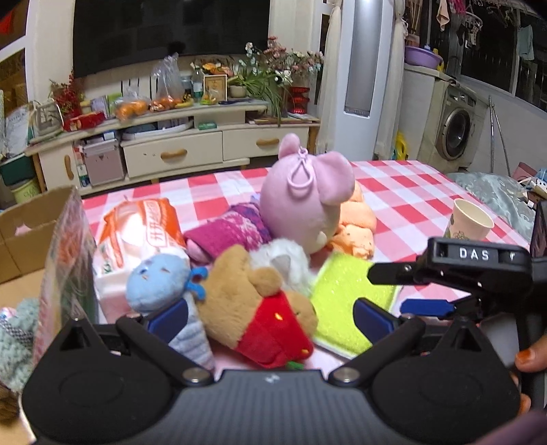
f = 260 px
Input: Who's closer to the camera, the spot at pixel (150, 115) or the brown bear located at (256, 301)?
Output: the brown bear located at (256, 301)
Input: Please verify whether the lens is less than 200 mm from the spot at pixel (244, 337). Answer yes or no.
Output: yes
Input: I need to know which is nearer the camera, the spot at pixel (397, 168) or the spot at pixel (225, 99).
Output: the spot at pixel (397, 168)
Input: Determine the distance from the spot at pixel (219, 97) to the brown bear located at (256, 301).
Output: 1310 mm
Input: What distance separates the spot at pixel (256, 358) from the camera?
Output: 167 mm
